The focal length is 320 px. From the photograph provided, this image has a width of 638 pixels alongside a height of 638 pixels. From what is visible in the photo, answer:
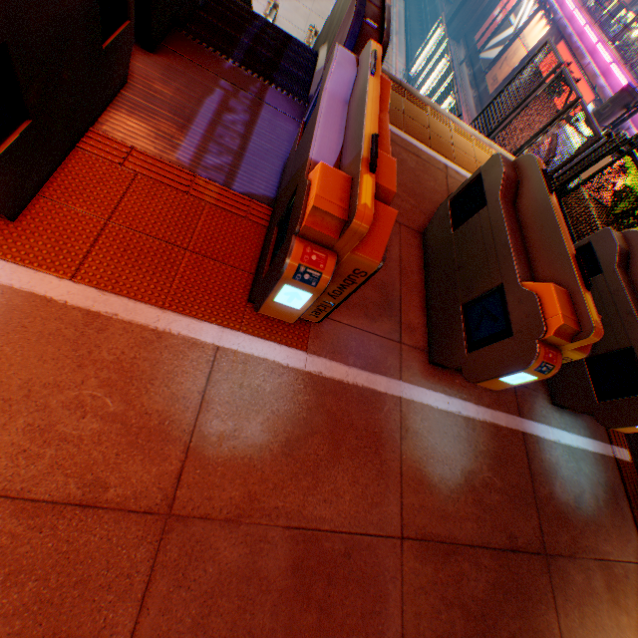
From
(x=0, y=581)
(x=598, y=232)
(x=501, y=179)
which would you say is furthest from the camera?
(x=598, y=232)

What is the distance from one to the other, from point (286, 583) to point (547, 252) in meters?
2.85

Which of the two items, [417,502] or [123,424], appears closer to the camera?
[123,424]

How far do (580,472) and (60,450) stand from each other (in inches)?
175

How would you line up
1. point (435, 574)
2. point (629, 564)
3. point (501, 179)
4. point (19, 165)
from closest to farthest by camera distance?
point (19, 165) < point (435, 574) < point (501, 179) < point (629, 564)

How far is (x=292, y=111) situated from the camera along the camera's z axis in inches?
140

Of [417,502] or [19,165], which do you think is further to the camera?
[417,502]

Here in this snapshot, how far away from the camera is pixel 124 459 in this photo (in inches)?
66.9

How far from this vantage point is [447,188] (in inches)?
177

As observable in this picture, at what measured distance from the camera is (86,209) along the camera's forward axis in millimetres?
2137

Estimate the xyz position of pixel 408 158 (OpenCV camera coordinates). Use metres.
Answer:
(1.22, -2.20, 4.36)

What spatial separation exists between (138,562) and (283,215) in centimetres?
208

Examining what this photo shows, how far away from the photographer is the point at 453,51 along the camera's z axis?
28.6 m

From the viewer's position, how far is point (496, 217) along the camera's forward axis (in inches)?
108

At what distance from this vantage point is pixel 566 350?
218 cm

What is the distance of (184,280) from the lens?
7.35 ft

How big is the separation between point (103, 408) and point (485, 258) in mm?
2954

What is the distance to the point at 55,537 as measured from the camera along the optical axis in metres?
1.47

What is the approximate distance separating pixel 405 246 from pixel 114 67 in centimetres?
295

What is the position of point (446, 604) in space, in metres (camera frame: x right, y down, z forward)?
(0.85, 1.91, 2.14)

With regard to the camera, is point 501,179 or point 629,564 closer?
point 501,179

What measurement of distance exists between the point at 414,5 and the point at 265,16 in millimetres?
29879

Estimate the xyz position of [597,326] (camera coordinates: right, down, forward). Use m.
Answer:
(1.76, 0.05, 2.02)
